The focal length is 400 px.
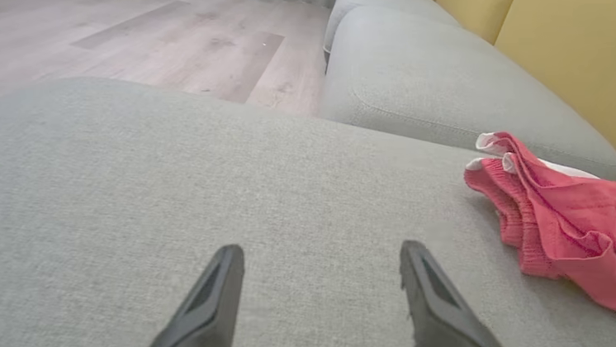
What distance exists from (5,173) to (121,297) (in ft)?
0.51

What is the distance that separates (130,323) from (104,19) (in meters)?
2.16

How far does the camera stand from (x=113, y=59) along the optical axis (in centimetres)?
158.8

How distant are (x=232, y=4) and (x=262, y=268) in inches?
117.90

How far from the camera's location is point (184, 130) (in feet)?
1.30

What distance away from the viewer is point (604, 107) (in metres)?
0.90

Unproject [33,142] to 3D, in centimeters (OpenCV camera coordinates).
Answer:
(-22.7, -2.5, 34.0)

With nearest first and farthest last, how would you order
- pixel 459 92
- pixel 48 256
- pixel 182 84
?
1. pixel 48 256
2. pixel 459 92
3. pixel 182 84

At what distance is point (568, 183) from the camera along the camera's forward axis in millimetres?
287

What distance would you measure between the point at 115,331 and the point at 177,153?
183mm

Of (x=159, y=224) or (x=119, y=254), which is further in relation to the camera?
(x=159, y=224)

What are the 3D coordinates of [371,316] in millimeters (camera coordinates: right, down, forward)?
(38, 86, 233)

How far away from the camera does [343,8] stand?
1.78 meters

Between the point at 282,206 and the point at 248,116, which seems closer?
the point at 282,206

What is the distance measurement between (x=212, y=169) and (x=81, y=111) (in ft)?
0.54

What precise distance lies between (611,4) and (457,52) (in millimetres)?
373

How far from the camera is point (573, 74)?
105.3 centimetres

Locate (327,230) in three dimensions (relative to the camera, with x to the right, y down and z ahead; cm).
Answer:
(1.4, 4.2, 29.2)

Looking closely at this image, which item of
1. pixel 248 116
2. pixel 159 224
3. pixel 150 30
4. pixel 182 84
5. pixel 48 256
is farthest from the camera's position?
pixel 150 30

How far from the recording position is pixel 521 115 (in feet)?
2.48

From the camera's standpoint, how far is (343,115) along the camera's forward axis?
742mm

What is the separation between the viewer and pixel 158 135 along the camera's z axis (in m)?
0.38

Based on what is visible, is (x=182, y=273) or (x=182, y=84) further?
(x=182, y=84)
